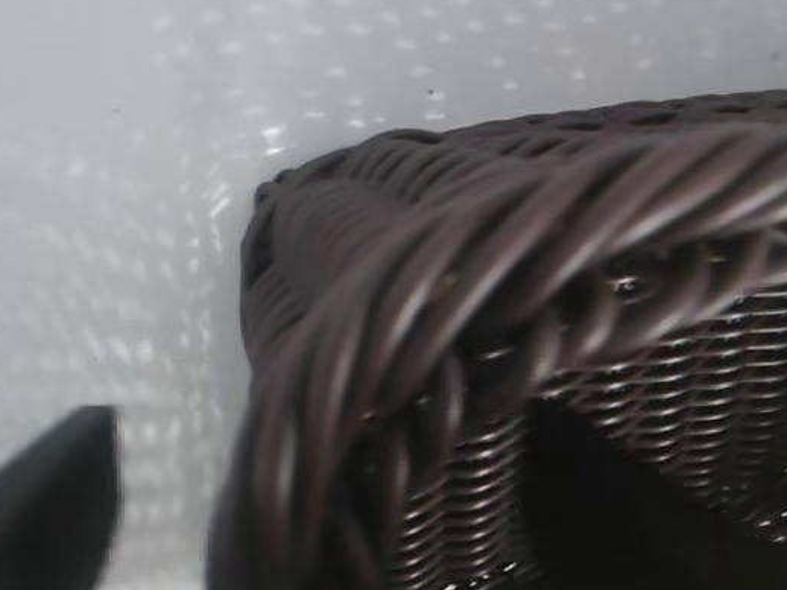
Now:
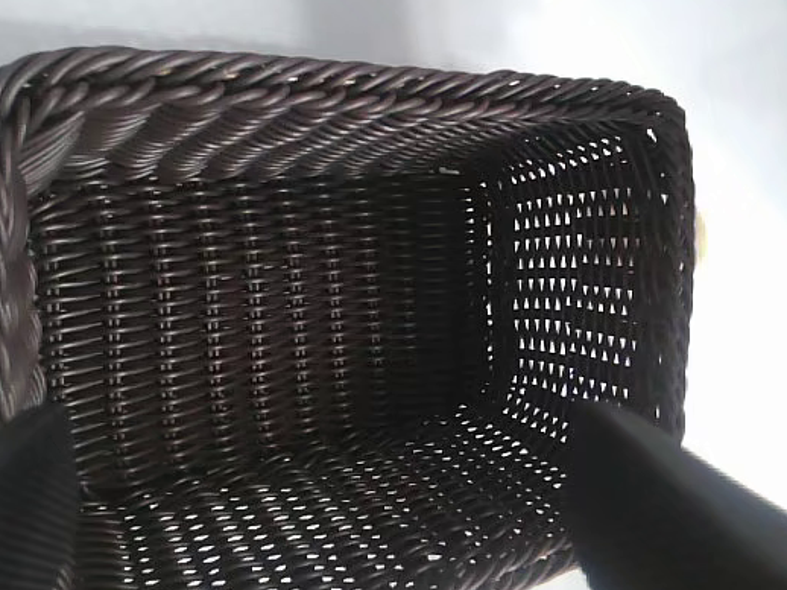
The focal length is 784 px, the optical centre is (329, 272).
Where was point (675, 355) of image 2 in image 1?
out of view
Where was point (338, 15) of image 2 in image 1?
out of view
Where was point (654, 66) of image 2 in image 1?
out of view
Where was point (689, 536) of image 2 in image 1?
on the gripper
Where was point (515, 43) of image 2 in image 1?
out of view
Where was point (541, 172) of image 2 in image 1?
out of view
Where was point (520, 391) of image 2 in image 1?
out of view
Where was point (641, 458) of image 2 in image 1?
on the gripper
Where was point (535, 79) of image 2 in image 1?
out of view
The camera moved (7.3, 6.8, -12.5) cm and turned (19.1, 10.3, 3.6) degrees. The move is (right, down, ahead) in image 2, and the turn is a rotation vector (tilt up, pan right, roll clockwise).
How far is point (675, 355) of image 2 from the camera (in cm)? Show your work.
Match in image 1: out of view, so can't triangulate
Estimated depth ≈ 32.2 cm
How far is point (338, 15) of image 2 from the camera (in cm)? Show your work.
Match in image 1: out of view, so can't triangulate
Estimated depth ≈ 35.4 cm
